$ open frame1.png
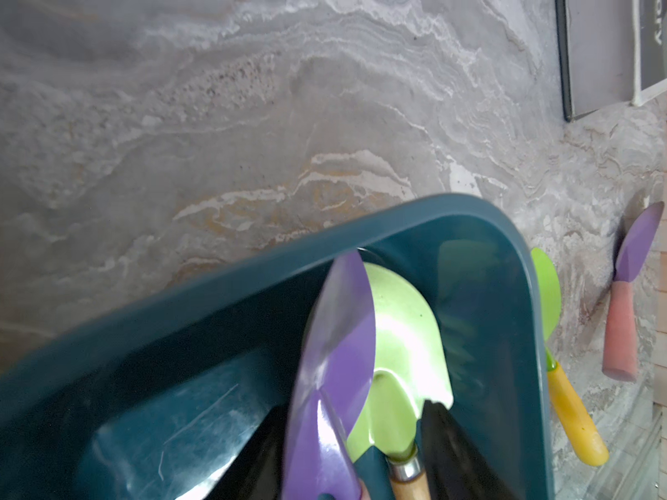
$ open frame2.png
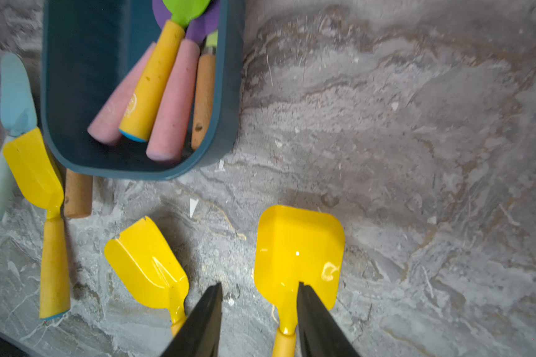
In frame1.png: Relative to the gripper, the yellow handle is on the right.
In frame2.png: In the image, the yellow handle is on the left.
